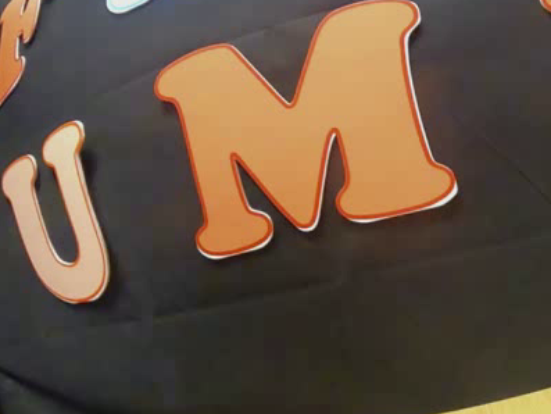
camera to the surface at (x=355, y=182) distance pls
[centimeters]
roughly 54.0 cm

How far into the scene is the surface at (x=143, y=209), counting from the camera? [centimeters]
roughly 64.3 cm

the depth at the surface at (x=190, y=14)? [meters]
roughly 0.572 m

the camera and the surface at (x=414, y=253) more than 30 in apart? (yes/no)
no

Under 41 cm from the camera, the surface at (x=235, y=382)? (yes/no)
no

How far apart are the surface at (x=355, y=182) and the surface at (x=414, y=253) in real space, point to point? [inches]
roughly 5.0 in

